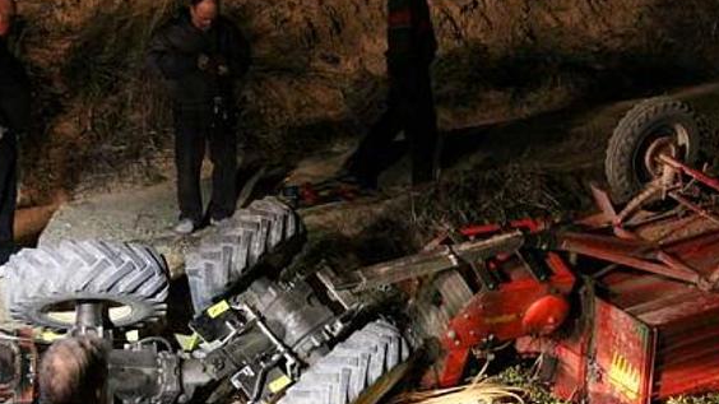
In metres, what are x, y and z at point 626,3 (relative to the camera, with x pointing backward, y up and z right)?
(-14.27, 2.27, 3.05)

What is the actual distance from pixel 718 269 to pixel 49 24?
732cm

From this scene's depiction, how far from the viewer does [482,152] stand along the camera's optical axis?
1024 cm

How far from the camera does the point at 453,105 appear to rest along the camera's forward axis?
1208 cm

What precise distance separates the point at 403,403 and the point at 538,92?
630 cm

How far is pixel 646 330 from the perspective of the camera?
6272 millimetres

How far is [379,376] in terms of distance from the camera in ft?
20.1

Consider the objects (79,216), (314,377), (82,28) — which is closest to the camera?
(314,377)

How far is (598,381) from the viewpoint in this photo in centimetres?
672

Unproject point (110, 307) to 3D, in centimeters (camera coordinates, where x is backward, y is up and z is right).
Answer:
(-644, -54, -126)

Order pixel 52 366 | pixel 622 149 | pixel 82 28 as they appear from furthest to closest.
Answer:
pixel 82 28 > pixel 622 149 > pixel 52 366

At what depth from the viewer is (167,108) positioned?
10.9m

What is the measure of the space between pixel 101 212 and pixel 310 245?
1.92 meters

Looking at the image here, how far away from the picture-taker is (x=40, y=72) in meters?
11.2

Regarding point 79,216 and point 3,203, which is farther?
point 79,216

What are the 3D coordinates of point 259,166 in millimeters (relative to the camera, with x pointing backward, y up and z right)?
(-10374, 291, -816)

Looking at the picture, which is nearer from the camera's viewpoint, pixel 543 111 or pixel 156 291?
pixel 156 291

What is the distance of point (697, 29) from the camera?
45.5 feet

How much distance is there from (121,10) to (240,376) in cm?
660

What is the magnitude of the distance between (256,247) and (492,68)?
6.88m

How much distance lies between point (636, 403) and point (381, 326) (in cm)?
142

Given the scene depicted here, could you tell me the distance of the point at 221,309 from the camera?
641 cm

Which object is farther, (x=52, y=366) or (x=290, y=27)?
(x=290, y=27)
